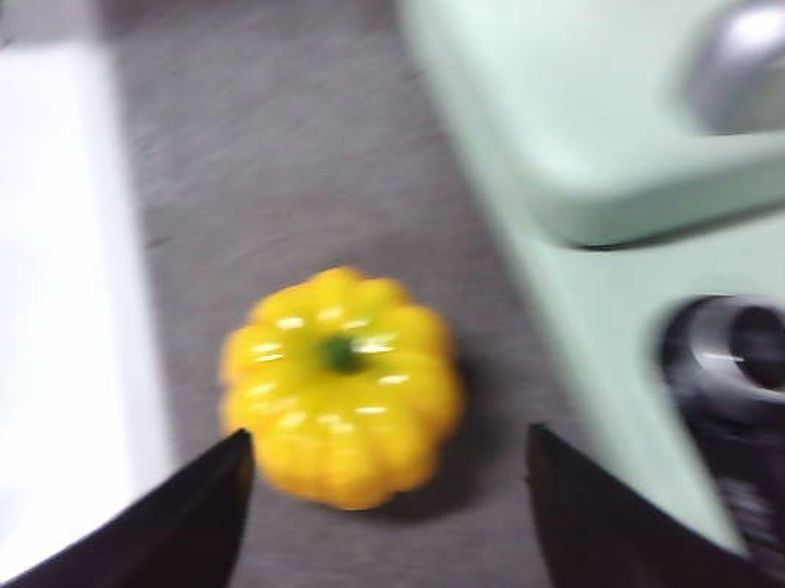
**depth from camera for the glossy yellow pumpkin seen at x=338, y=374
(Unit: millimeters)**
216 mm

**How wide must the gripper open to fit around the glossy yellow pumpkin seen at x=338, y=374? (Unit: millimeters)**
83 mm

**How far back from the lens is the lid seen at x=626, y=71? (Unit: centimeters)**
21.6 cm

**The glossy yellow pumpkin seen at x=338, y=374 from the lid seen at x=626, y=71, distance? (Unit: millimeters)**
136 mm

